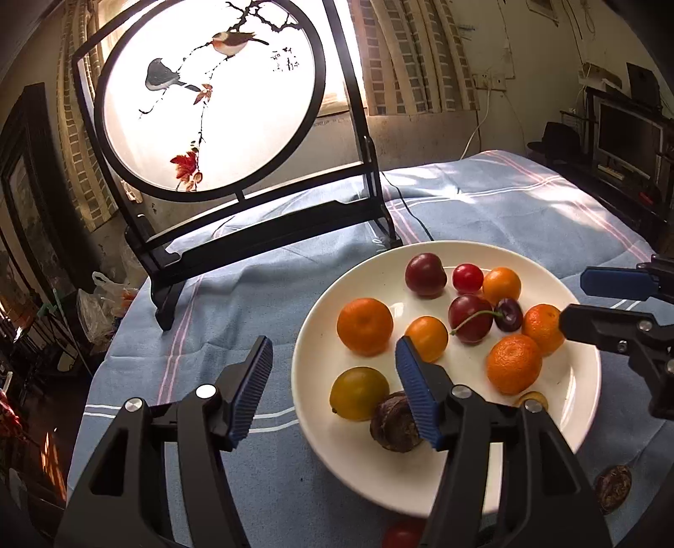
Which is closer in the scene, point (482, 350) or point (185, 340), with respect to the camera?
point (482, 350)

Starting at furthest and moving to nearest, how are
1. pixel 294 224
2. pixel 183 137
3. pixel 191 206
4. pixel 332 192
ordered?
pixel 191 206 → pixel 332 192 → pixel 294 224 → pixel 183 137

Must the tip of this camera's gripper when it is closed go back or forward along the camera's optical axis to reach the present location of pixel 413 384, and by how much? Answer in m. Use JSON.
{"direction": "back", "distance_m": 0.039}

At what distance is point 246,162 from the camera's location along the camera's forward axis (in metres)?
0.282

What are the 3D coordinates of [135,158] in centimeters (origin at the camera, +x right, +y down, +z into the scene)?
(-24.9, -14.8, 22.8)

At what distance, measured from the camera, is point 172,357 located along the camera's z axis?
263 millimetres

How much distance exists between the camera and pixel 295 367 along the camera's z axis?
0.185 m

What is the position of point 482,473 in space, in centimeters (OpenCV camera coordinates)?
(3.6, 4.8, 4.1)

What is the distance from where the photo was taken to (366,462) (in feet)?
0.441

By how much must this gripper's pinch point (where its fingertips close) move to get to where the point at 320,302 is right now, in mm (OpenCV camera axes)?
(-11, -12, 103)

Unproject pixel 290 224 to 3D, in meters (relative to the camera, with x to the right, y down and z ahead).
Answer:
(-0.057, -0.070, 0.339)

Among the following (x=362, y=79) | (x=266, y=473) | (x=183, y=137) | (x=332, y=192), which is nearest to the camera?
(x=266, y=473)

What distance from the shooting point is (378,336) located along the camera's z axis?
0.642 ft

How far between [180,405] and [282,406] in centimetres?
15.0

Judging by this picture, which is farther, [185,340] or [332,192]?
[332,192]

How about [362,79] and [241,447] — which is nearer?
[241,447]

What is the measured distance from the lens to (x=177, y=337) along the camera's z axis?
0.942ft

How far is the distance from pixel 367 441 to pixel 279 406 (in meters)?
0.083

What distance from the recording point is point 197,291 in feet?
1.135

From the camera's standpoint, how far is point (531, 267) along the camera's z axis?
0.670ft

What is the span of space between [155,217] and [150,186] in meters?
0.953

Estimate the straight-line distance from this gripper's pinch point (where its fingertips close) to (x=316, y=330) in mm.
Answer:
88

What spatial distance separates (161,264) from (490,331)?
0.433 meters

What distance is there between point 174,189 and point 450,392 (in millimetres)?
346

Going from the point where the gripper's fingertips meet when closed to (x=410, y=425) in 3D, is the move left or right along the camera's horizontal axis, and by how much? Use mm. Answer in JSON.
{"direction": "right", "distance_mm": 47}

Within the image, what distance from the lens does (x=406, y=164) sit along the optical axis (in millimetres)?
977

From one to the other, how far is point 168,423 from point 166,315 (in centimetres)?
31.5
